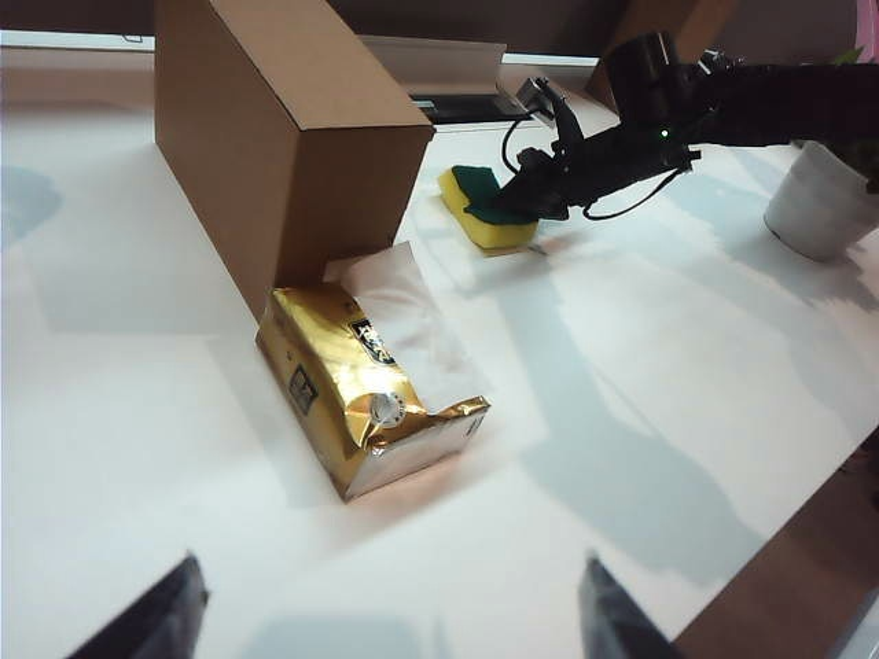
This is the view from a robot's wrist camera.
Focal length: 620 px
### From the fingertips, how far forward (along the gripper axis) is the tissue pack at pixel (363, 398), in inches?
approx. 9.5in

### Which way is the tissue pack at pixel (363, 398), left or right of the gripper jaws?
left

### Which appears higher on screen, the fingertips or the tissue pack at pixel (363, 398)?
the tissue pack at pixel (363, 398)

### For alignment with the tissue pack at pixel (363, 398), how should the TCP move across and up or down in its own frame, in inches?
left 1.8in and down 5.3in

